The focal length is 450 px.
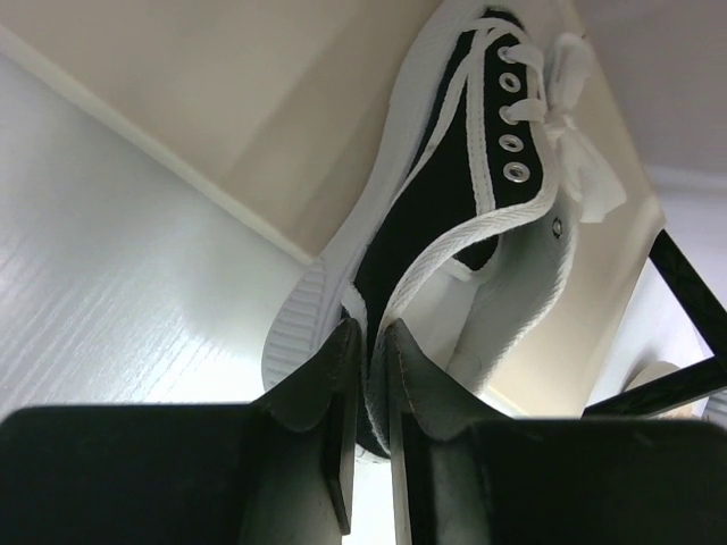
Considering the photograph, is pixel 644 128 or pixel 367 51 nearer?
pixel 367 51

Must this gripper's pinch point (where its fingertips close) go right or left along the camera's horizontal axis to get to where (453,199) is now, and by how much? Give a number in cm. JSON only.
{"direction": "right", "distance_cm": 2.9}

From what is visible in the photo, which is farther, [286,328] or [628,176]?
[628,176]

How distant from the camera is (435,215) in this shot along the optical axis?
0.154 metres

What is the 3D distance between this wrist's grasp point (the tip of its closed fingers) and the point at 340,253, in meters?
0.028

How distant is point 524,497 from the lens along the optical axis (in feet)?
0.098

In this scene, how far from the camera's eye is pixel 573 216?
0.175m

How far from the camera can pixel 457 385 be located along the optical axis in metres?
0.090

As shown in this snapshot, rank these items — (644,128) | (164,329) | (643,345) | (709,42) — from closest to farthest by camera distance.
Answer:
(164,329) < (709,42) < (644,128) < (643,345)

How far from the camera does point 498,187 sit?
0.529 ft

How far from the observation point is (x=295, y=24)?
0.183 meters

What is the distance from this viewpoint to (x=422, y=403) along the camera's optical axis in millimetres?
80

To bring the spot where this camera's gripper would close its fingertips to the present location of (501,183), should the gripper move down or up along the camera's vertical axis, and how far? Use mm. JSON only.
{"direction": "up", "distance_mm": 52}

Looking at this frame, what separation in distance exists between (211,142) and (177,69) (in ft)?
0.090

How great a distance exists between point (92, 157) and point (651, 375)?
57.4 cm

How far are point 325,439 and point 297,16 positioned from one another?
178mm

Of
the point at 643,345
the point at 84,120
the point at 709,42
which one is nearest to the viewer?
the point at 84,120

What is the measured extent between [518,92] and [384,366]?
0.139 metres

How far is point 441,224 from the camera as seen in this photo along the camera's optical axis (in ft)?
0.496

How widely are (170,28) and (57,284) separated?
10.5 centimetres

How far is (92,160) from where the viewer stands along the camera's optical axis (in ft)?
0.560

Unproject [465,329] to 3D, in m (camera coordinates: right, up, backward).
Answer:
(0.040, -0.023, -0.184)

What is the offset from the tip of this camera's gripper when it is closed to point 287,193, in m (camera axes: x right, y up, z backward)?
(-0.037, 0.054, -0.045)

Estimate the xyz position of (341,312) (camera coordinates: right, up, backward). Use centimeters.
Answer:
(-0.9, -1.3, -14.4)

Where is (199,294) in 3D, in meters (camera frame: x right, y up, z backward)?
(-0.078, -0.010, -0.204)

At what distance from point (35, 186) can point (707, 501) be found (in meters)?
0.202
